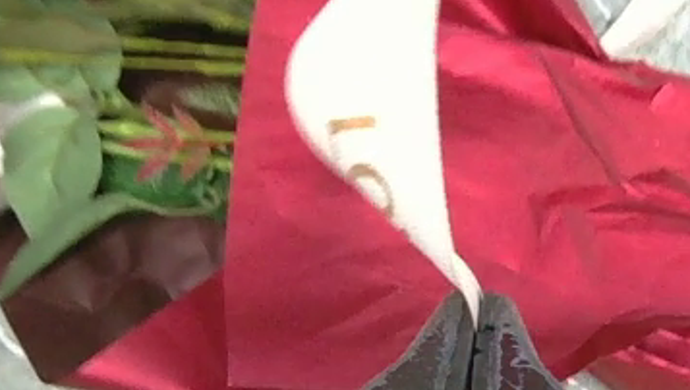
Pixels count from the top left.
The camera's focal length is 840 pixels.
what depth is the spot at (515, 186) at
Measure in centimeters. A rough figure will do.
27

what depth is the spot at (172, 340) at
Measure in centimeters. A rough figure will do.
29

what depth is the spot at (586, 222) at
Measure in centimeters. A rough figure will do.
27

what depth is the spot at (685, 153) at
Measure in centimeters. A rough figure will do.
31

